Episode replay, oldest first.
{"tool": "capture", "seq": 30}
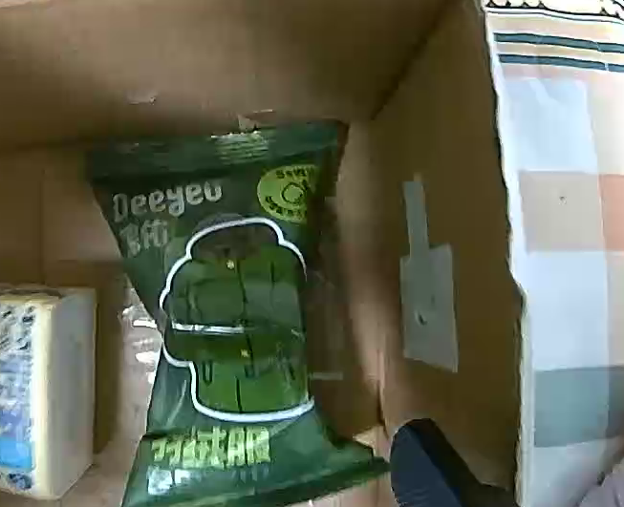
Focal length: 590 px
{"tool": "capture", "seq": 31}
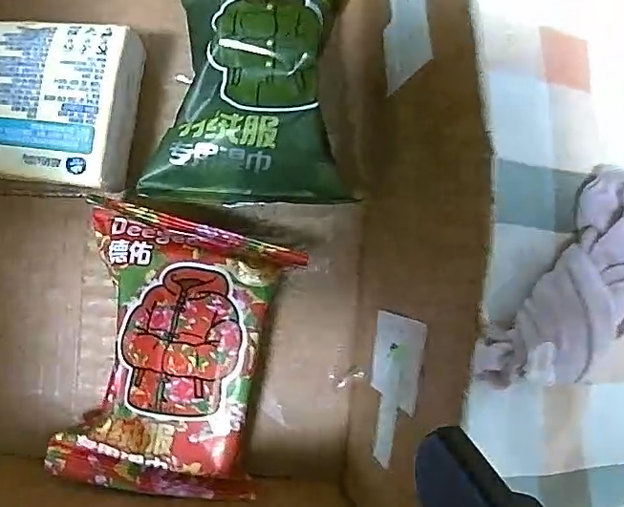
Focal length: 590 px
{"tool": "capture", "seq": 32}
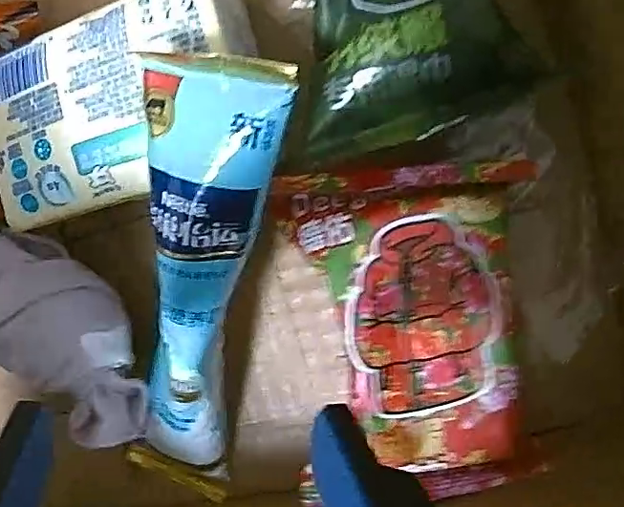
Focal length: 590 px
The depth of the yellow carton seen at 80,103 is 15.2 cm.
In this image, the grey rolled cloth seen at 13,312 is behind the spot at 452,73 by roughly 2.4 cm.
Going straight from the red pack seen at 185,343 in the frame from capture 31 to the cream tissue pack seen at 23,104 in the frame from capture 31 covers 10.5 cm.
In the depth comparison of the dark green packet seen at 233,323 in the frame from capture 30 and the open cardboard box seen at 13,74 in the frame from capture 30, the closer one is the open cardboard box.
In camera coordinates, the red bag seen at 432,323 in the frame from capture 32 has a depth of 17.1 cm.
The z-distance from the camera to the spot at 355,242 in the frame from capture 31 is 24.6 cm.
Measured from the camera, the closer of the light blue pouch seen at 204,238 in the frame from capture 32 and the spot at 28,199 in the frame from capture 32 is the light blue pouch seen at 204,238 in the frame from capture 32.
